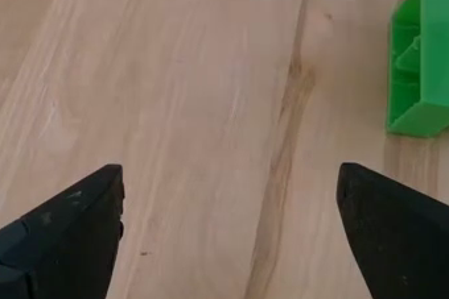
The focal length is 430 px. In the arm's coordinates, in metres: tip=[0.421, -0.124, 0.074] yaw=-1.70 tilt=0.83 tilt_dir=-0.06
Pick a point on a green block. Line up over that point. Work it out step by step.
Green block: pixel (448, 92)
Where the gripper would land: (229, 248)
Error right in the picture ≈ 0.083 m
Error up in the picture ≈ 0.048 m
Picture right, in the arm's axes = (cos(yaw), sin(yaw)) = (cos(-1.70), sin(-1.70)) = (-0.129, -0.992)
Picture up, in the arm's axes = (-sin(yaw), cos(yaw)) = (0.992, -0.129)
Move = error right · picture right + error up · picture up = 0.083 · (-0.129, -0.992) + 0.048 · (0.992, -0.129) = (0.037, -0.089) m
Goal = tip + move = (0.421, -0.124) + (0.037, -0.089) = (0.458, -0.213) m
Length of the move = √(0.037² + (-0.089)²) = 0.096 m
Lined up before moving (within 0.02 m)? 0.096 ≥ 0.02, so no
